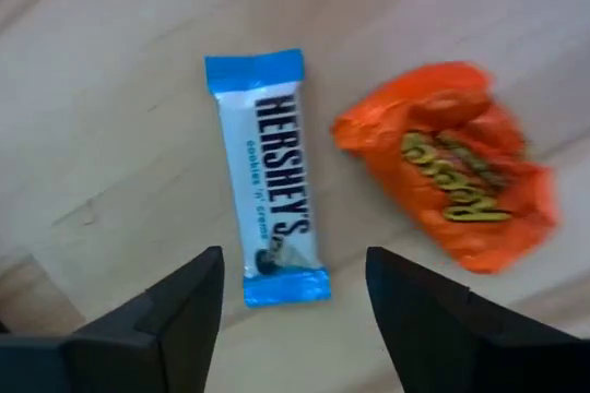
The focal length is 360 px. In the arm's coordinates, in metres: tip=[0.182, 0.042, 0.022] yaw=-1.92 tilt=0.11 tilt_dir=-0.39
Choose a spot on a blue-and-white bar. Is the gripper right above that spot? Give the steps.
Blue-and-white bar: at (270, 178)
Spot straight below the gripper: (291, 234)
Error right in the image: about -0.007 m
Error up in the image: about 0.022 m
Image right, in the arm's axes = (cos(yaw), sin(yaw)) = (cos(-1.92), sin(-1.92)) = (-0.342, -0.940)
Image up, in the arm's axes = (-sin(yaw), cos(yaw)) = (0.940, -0.342)
Move = error right * image right + error up * image up = -0.007 * (-0.342, -0.940) + 0.022 * (0.940, -0.342) = (0.023, -0.001) m
Target = tip + move = (0.182, 0.042) + (0.023, -0.001) = (0.205, 0.041) m
Distance to move = sqrt(0.023^2 + (-0.001)^2) = 0.023 m
Lined up (within 0.02 m)? 0.023 >= 0.02, so no
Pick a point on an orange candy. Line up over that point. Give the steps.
Orange candy: at (453, 174)
Spot straight below the gripper: (291, 234)
Error right in the image: about 0.055 m
Error up in the image: about 0.024 m
Image right, in the arm's axes = (cos(yaw), sin(yaw)) = (cos(-1.92), sin(-1.92)) = (-0.342, -0.940)
Image up, in the arm's axes = (-sin(yaw), cos(yaw)) = (0.940, -0.342)
Move = error right * image right + error up * image up = 0.055 * (-0.342, -0.940) + 0.024 * (0.940, -0.342) = (0.004, -0.060) m
Target = tip + move = (0.182, 0.042) + (0.004, -0.060) = (0.186, -0.018) m
Distance to move = sqrt(0.004^2 + (-0.060)^2) = 0.060 m
Lined up already (within 0.02 m)? 0.060 >= 0.02, so no
